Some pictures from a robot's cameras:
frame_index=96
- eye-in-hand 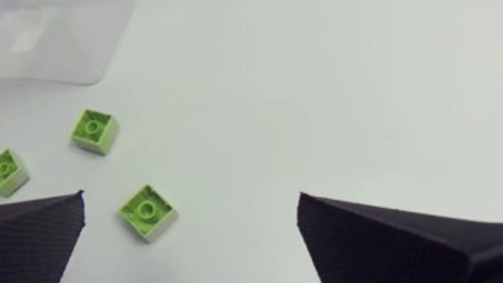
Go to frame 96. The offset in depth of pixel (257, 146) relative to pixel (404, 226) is 9.3 inches.
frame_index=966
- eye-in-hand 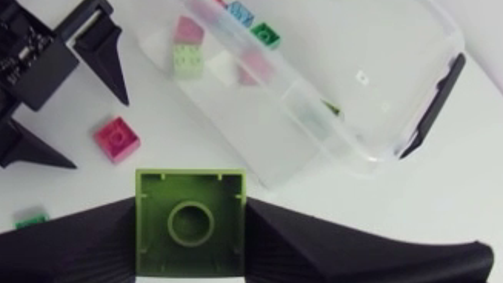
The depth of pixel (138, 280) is 11.2 inches.
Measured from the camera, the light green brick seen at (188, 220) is 3.9 inches away.
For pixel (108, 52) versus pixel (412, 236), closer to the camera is pixel (108, 52).
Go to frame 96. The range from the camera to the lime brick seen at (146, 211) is 10.3 inches.
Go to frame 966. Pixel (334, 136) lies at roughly 7.2 inches from the camera.
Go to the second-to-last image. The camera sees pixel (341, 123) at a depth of 12.2 inches.
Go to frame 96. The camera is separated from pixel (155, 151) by 11.7 inches.
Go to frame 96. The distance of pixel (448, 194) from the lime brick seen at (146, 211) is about 10.1 inches.
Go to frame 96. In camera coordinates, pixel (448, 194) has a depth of 10.8 inches.
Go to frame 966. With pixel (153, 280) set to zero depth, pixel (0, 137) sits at -3.2 inches.
